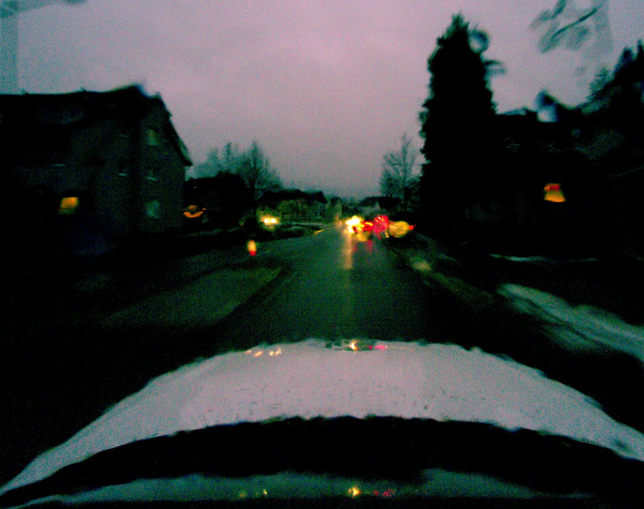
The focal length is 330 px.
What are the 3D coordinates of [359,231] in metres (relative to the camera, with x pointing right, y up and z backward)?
(3.09, 1.81, -26.45)

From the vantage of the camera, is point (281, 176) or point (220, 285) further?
point (281, 176)

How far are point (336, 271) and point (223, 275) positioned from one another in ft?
9.68

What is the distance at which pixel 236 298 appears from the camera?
21.4 feet

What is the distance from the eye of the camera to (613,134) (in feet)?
55.1

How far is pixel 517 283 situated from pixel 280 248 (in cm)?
656

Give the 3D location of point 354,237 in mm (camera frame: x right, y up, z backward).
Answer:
(2676, 1345, -26583)

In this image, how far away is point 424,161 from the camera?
54.8 feet

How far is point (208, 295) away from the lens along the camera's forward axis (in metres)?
6.80

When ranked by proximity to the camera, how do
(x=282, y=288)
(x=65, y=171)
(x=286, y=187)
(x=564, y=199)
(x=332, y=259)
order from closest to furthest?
(x=282, y=288)
(x=332, y=259)
(x=564, y=199)
(x=65, y=171)
(x=286, y=187)

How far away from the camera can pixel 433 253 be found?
1276 centimetres

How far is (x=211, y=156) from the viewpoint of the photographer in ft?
82.1

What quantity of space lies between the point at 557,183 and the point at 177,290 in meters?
20.4

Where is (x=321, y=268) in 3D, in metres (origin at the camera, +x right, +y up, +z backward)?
(-0.01, -0.40, -9.98)

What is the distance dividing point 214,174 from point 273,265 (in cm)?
1828

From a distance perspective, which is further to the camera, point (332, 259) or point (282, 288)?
point (332, 259)

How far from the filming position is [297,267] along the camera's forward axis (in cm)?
1019

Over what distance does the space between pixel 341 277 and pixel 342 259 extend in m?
3.48

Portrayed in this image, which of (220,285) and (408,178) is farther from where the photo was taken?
(408,178)

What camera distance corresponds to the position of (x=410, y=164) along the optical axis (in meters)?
17.2

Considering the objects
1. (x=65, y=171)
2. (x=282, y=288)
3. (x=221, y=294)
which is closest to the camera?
(x=221, y=294)

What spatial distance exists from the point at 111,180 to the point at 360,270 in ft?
67.9

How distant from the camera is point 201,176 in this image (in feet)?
82.5
